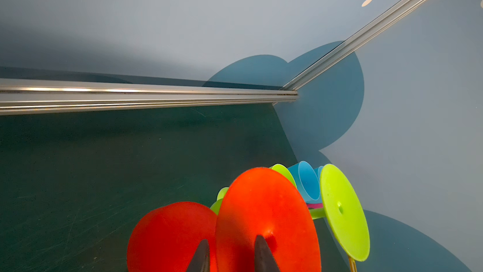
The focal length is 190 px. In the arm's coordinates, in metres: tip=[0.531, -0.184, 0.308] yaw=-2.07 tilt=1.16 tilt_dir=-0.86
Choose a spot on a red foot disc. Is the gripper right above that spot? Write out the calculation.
Red foot disc: pixel (264, 208)
Where the gripper would land: (229, 248)
Offset right in the image ≈ 0.020 m
Offset up in the image ≈ 0.019 m
Image right, in the arm's axes = (cos(yaw), sin(yaw)) = (cos(-2.07), sin(-2.07)) = (-0.479, -0.878)
Image up, in the arm's axes = (-sin(yaw), cos(yaw)) = (0.878, -0.479)
Move = offset right * image right + offset up * image up = 0.020 * (-0.479, -0.878) + 0.019 * (0.878, -0.479) = (0.007, -0.027) m
Goal = tip + move = (0.531, -0.184) + (0.007, -0.027) = (0.538, -0.211) m
Length of the move = sqrt(0.007^2 + (-0.027)^2) = 0.028 m
Lined up (within 0.02 m)? 0.028 >= 0.02, so no
